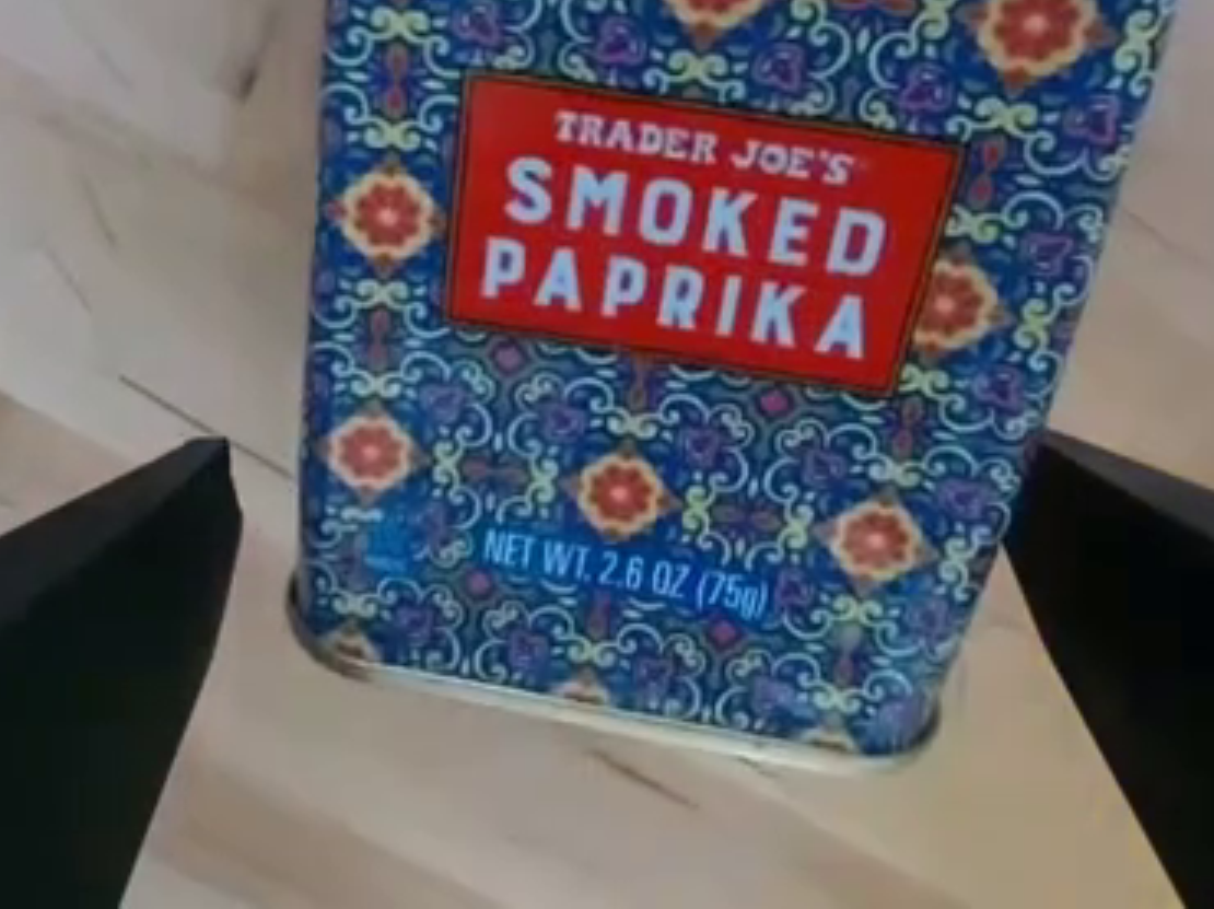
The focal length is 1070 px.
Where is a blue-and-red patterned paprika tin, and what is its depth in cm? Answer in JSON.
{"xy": [753, 4], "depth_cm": 7.6}
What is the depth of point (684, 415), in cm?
9.0
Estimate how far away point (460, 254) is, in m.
0.087
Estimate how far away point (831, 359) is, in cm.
8.6
